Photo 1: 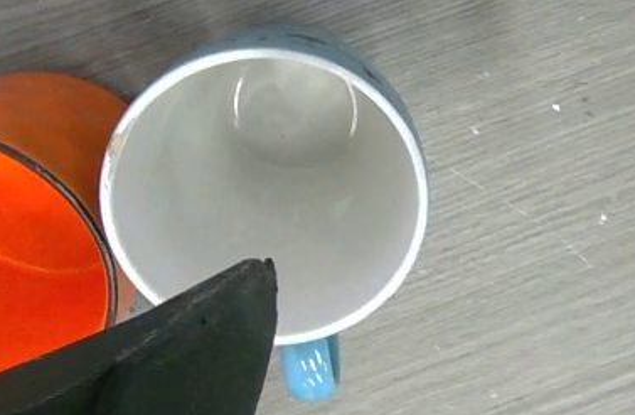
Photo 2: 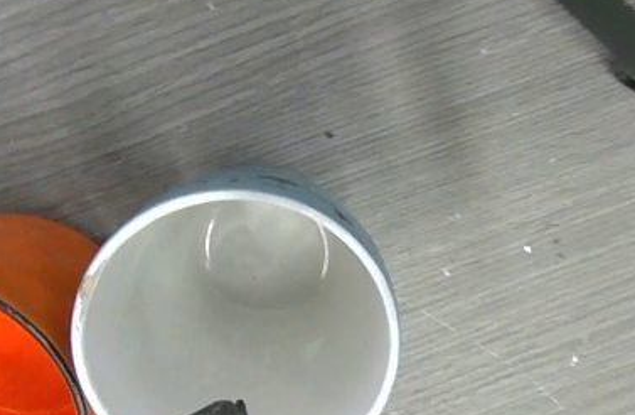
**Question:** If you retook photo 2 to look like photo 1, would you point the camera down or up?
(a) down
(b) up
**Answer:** a

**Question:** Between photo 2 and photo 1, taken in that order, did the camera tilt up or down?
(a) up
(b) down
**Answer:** b

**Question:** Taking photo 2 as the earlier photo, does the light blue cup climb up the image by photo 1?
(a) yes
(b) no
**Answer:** a

